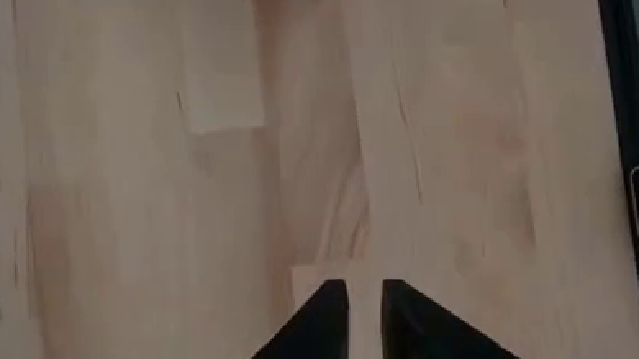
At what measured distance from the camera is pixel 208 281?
0.29 m

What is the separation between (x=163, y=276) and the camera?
28.7 centimetres

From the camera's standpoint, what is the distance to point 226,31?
30.6cm

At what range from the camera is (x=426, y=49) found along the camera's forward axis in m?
0.31

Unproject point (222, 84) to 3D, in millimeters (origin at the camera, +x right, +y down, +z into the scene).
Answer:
(-54, -53, 302)

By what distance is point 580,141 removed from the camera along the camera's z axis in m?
0.31

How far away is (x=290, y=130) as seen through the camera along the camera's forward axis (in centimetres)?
30.0

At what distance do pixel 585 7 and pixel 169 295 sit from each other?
291mm

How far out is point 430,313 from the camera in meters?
0.09

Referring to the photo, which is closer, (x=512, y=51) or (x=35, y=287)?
(x=35, y=287)

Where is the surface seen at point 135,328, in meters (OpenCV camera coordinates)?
(-0.100, 0.081, 0.283)

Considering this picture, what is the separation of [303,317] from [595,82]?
29.0 cm

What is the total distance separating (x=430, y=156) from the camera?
0.30 m

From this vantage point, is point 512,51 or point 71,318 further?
point 512,51

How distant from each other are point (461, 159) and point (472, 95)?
0.124ft

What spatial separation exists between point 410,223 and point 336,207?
4.2 cm

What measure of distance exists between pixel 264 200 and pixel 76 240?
10.5 centimetres

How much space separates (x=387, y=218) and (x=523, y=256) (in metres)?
0.08

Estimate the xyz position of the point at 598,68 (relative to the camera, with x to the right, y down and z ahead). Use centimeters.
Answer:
(16.3, -6.5, 31.2)

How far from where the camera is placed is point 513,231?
0.30 metres
